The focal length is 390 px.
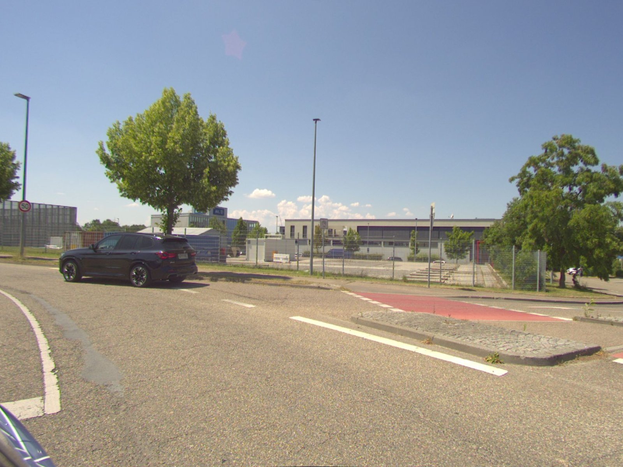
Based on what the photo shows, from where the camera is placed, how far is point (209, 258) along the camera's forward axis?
12.7 meters

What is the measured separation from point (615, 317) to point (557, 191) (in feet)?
50.6

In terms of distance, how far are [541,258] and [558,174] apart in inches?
285

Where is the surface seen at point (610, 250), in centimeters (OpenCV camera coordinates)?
(1622, 87, 2081)

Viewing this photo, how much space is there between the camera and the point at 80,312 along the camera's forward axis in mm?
8048

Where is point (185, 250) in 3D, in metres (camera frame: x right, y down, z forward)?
(-3.77, 0.51, 11.73)

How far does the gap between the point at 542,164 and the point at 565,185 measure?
6.03 feet

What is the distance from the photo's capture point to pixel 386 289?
14.1 m

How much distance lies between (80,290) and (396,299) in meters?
9.02

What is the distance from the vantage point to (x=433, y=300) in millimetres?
11622

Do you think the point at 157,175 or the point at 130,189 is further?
the point at 130,189

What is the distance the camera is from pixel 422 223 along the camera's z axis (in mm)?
78926

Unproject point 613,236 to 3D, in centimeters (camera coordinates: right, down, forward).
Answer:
(1571, 12, 1997)

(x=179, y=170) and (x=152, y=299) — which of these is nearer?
(x=152, y=299)

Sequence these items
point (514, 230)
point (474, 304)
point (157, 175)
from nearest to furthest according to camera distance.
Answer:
point (474, 304)
point (157, 175)
point (514, 230)

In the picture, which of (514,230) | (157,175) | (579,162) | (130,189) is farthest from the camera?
(514,230)

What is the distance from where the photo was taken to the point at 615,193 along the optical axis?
875 inches

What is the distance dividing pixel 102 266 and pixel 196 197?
14.9ft

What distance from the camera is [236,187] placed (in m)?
16.5

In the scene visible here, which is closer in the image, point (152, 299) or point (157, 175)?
point (152, 299)

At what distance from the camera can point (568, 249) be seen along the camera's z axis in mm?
22710

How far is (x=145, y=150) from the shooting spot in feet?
50.0

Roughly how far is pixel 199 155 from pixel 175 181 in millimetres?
2017
